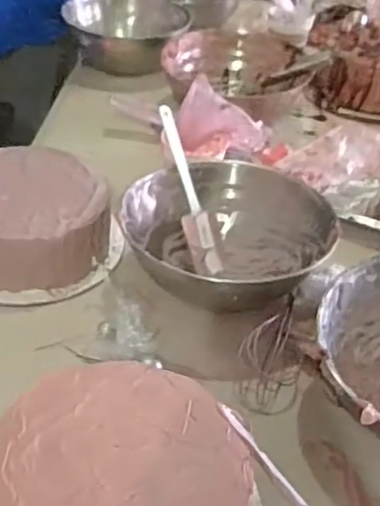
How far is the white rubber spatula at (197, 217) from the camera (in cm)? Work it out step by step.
Edge pixels: (159, 106), (212, 275)
Physical size ~ 22.2 cm
Apparent size = sqrt((212 - 159)**2 + (275 - 106)**2) = 177 px
Focal length ~ 600 px
Distance = focal length * physical size / apparent size = 600 * 22.2 / 177 = 75.3 cm
